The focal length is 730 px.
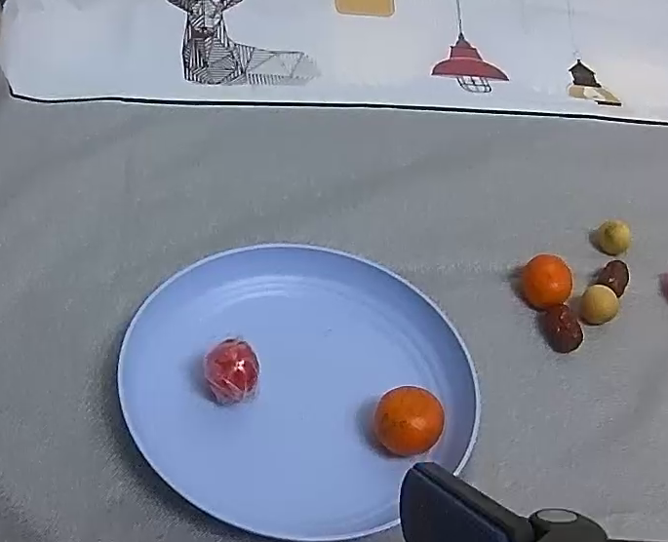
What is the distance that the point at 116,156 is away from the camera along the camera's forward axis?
518 mm

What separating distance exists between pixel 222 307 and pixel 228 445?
0.093 meters

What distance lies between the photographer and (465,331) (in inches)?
17.91

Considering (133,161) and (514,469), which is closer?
(514,469)

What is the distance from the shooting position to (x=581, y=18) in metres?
0.717

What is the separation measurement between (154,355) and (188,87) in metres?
0.298

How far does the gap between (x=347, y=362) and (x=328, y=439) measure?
0.175ft

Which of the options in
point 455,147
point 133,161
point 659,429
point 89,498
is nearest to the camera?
point 89,498

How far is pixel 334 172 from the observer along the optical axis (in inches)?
21.60

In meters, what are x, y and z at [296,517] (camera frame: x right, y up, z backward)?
(-0.015, -0.121, -0.344)

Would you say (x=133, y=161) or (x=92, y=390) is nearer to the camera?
(x=92, y=390)

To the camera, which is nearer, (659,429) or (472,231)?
(659,429)

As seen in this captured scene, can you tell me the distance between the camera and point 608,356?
45.9 centimetres

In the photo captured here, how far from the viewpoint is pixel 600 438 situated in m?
0.410

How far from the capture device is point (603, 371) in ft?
1.471

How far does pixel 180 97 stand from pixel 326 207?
173mm

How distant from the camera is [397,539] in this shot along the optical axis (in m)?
0.345

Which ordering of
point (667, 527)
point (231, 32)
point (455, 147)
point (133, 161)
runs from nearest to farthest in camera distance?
point (667, 527) < point (133, 161) < point (455, 147) < point (231, 32)

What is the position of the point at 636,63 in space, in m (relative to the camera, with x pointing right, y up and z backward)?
(0.345, 0.225, -0.734)

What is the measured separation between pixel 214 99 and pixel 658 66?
1.648ft

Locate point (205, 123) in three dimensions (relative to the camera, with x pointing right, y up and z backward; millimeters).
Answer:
(-102, 120, -571)

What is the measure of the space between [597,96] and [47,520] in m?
0.632

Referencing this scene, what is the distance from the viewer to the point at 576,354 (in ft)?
1.497
